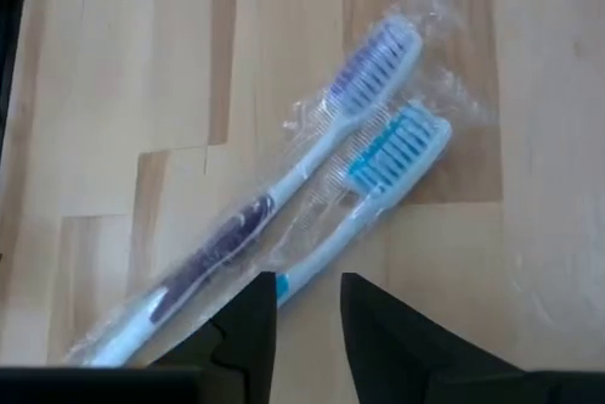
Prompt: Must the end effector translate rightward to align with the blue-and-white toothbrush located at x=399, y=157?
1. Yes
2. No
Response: 1.

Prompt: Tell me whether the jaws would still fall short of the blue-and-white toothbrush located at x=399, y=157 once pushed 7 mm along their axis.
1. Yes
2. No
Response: 1.

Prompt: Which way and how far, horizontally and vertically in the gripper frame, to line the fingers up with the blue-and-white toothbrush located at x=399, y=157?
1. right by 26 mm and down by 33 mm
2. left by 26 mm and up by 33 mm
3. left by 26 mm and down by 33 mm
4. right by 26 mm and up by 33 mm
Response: 4.

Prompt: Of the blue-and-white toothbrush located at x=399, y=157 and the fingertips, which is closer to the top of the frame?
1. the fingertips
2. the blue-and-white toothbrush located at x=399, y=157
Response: 2.

